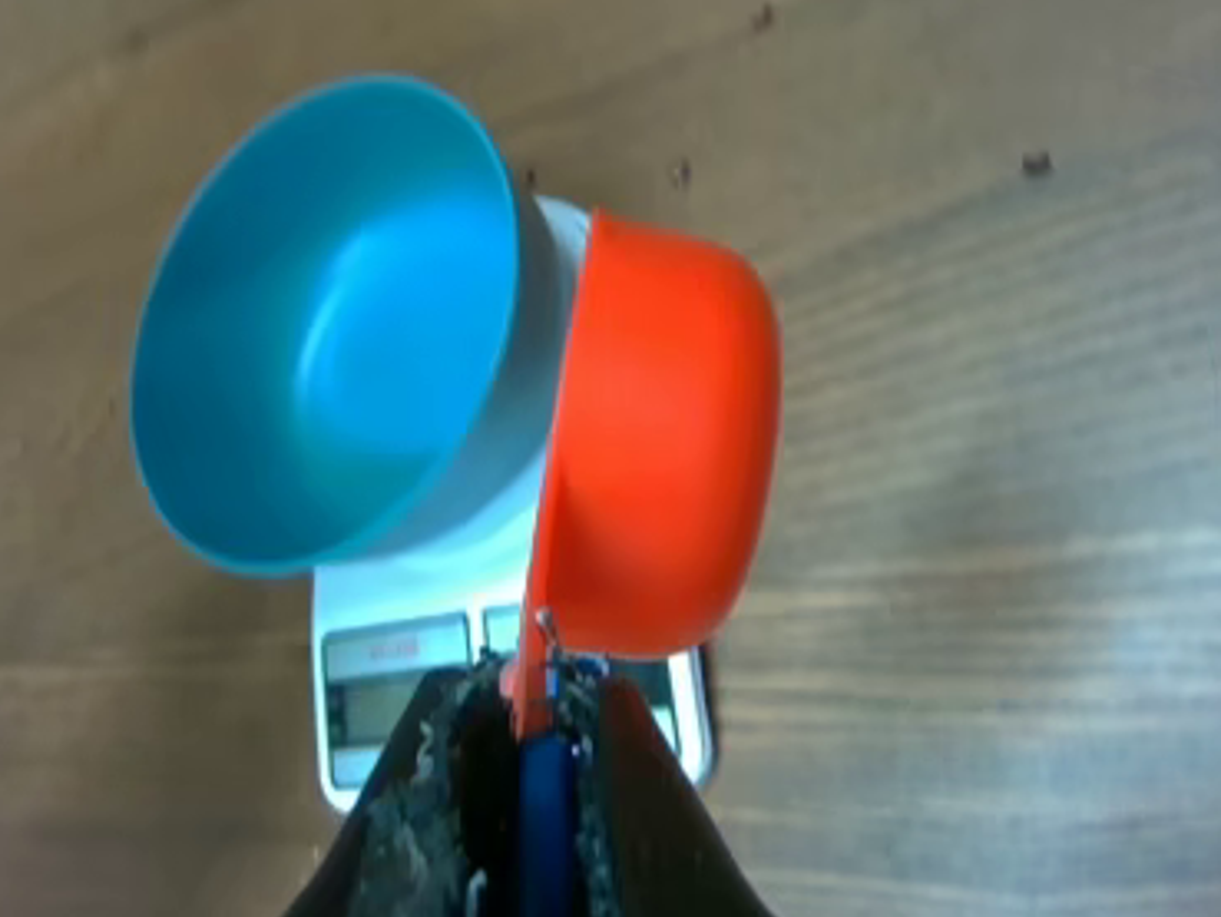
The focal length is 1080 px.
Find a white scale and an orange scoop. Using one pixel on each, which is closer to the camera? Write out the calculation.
White scale: pixel (421, 607), depth: about 38.4 cm
Orange scoop: pixel (663, 428), depth: about 12.6 cm
Comparison: 12.6 < 38.4
Closer: orange scoop
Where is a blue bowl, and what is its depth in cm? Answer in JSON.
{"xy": [349, 355], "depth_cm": 41.6}
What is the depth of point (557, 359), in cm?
33.6
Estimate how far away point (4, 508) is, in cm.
57.3
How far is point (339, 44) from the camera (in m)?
0.552
